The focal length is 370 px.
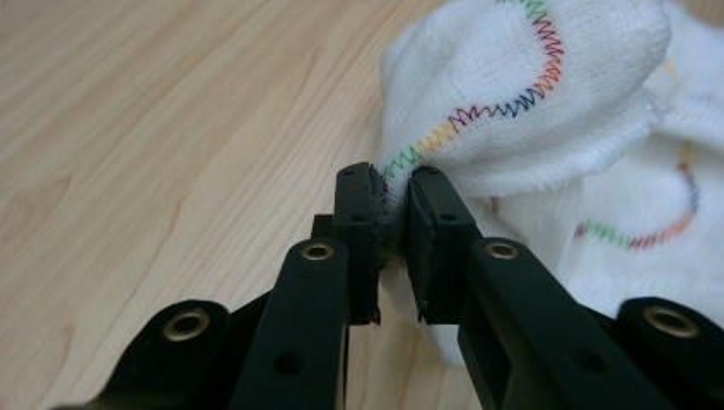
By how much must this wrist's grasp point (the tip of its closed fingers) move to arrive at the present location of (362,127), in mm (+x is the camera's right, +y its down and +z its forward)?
(-4, -33, 74)

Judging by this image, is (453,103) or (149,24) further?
(149,24)

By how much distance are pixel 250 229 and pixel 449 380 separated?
0.100 m

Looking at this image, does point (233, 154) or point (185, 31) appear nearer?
point (233, 154)

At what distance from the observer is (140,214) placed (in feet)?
0.561

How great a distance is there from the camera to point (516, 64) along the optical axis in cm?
9.1

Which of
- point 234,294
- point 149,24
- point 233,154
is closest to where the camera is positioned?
point 234,294

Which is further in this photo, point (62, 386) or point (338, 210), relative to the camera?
point (62, 386)

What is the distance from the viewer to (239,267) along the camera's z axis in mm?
155

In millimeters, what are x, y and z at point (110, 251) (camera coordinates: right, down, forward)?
(-112, 21, 163)

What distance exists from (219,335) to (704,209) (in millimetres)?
157

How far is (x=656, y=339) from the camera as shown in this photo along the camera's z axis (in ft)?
0.186

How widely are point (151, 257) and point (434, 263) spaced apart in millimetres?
134

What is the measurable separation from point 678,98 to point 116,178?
252 mm

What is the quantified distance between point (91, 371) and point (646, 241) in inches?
8.16

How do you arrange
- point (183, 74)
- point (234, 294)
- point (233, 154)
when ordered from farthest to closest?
point (183, 74) → point (233, 154) → point (234, 294)

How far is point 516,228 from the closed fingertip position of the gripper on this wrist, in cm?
5.2

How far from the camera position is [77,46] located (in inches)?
9.09

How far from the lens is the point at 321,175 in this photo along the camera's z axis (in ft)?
0.561

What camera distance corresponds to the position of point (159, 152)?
0.186 metres

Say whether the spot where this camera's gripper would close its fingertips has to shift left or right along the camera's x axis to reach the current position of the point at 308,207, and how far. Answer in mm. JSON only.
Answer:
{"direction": "left", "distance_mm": 29}

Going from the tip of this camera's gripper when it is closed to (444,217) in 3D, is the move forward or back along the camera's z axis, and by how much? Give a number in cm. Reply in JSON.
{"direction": "back", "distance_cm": 2.5}

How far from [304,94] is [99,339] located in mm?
142

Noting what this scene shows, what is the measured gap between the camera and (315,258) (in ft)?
0.245

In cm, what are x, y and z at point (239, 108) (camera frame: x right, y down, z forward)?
(-6.4, -5.1, 19.4)

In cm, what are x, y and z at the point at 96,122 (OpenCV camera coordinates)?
(-14.5, -4.5, 20.0)

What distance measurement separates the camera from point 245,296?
149 millimetres
